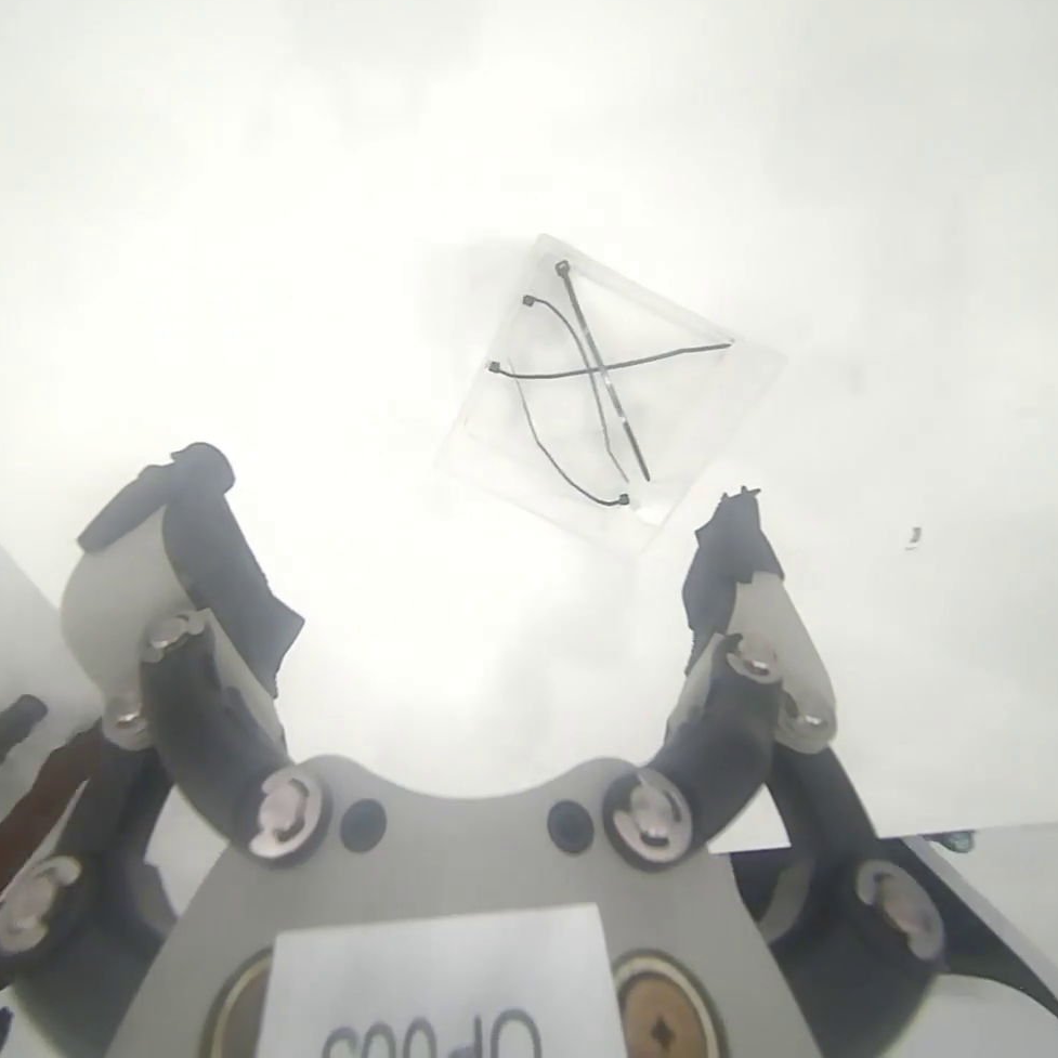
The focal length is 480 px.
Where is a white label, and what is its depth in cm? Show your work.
Location: (512, 984)
Edges: (271, 981), (612, 981)
Size in pixels = 612 − 271 = 341 px
Actual size ≈ 3.3 cm
Distance from the camera = focal length × actual size ÷ size in pixels = 480 × 3.3 ÷ 341 = 4.6 cm
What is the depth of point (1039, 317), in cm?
18.0
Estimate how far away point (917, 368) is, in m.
0.192
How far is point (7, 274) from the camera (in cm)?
23.7
